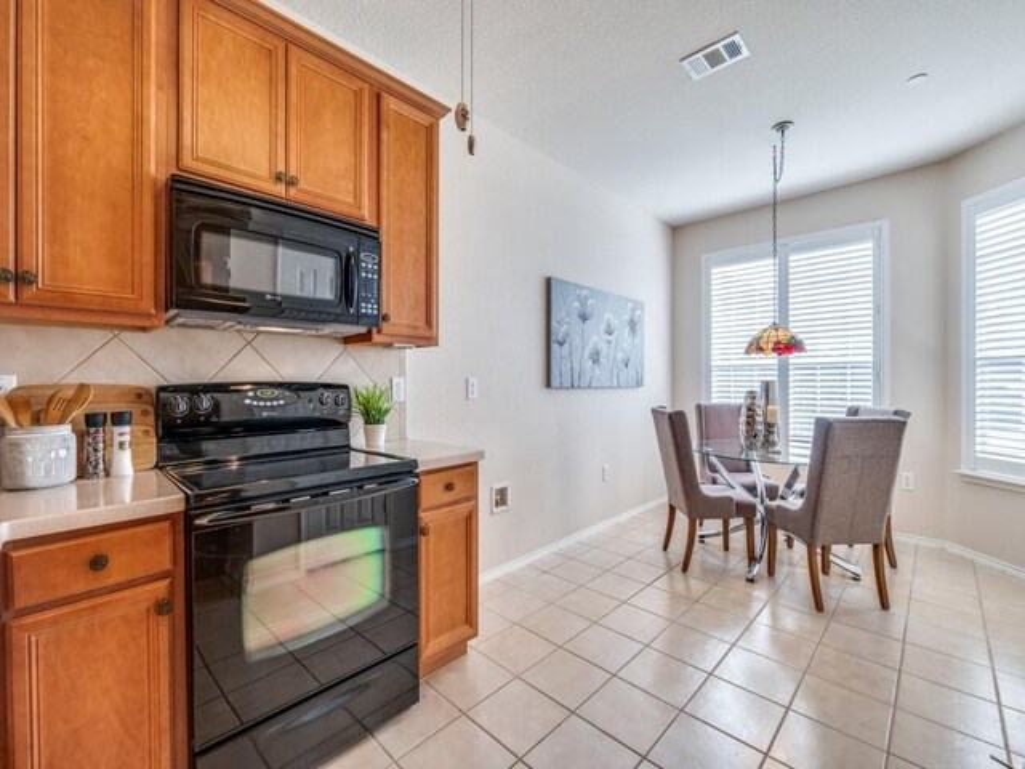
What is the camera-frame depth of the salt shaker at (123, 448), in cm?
145.7
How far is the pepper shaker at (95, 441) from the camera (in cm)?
143.7
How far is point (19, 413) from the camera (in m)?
1.367
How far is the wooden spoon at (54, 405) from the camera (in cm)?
139.7
